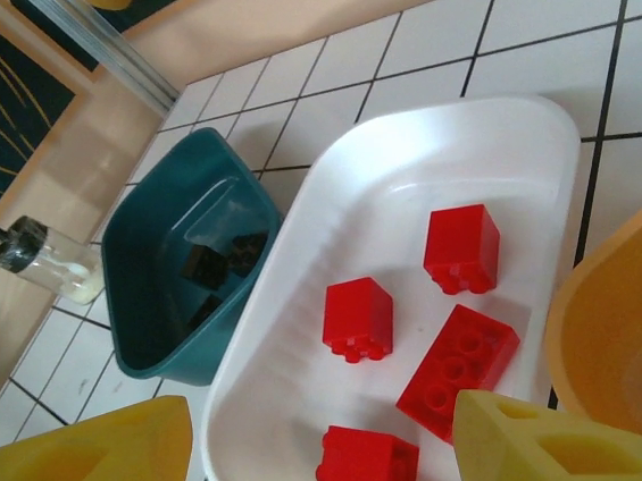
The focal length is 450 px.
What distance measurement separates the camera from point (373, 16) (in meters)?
0.502

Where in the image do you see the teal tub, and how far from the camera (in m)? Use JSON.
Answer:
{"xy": [133, 247], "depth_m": 0.463}

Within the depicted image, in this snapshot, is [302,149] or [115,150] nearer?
[302,149]

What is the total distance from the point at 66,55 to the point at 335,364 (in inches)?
25.64

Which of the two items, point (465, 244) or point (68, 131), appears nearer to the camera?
point (465, 244)

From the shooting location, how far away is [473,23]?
398 millimetres

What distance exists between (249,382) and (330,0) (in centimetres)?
43.1

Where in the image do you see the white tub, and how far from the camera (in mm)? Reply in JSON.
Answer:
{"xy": [288, 349], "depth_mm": 287}

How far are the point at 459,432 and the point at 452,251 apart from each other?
0.169 m

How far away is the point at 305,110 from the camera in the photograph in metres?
0.481

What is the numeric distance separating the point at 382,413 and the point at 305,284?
95mm

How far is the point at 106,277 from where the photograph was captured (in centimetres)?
39.7

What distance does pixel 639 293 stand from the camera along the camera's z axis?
19.3 centimetres

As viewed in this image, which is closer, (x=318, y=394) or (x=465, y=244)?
(x=465, y=244)

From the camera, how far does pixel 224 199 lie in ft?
1.557

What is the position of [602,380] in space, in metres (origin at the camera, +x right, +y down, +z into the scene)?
(0.121, 0.060, 0.193)

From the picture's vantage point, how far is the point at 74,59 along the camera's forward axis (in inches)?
26.52

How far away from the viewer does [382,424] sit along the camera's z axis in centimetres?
25.2

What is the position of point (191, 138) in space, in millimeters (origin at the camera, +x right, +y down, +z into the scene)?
(-130, -102, 449)
